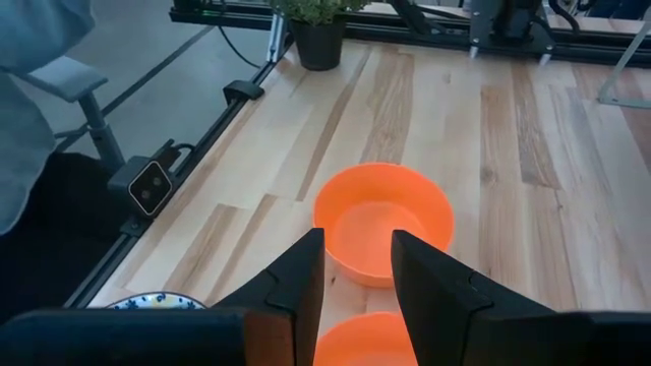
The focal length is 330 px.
Camera-to-point at 381,21 range?
Options: 24 inches | 44 inches
Answer: 24 inches
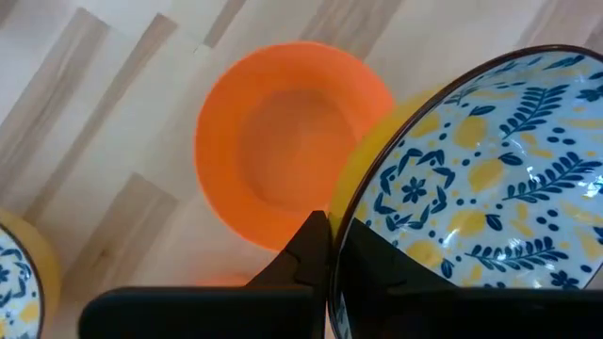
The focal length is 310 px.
Camera-to-point at 367,56 range?
Options: 13 inches | 8 inches
Answer: 8 inches
